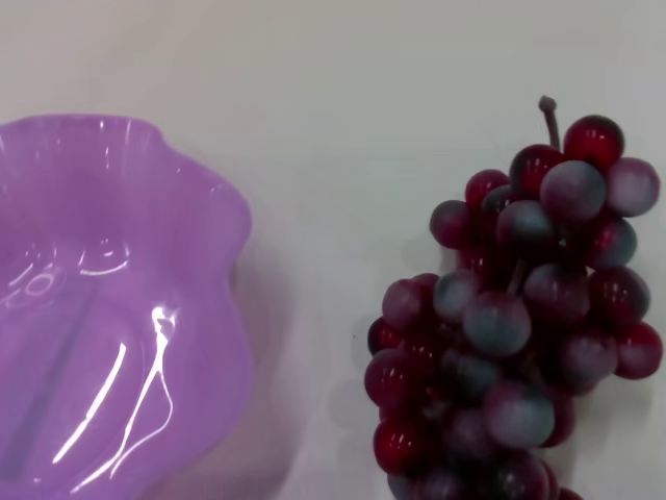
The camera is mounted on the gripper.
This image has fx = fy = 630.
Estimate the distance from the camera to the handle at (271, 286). I can't spot any handle.
